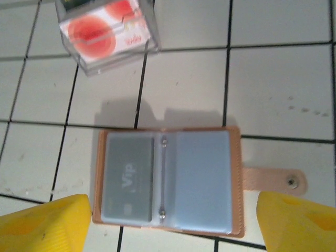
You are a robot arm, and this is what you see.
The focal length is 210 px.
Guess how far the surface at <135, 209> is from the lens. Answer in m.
approximately 0.212 metres

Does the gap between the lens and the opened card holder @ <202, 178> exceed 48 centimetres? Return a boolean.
false

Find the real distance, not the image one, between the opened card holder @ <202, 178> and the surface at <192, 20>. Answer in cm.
approximately 18.7 centimetres

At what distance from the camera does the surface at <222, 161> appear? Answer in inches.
approximately 8.0 inches

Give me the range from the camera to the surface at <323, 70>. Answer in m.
approximately 0.202 metres

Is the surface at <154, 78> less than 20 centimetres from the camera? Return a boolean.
false

